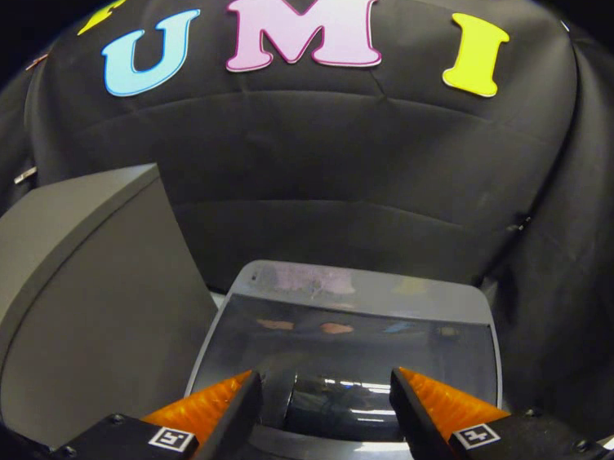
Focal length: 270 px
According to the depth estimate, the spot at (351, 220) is 77.3 centimetres from the camera.
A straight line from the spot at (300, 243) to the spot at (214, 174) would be 36.3 centimetres long.
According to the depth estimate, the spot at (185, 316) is 28.9 centimetres from the camera.
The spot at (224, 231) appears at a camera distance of 84.8 centimetres.
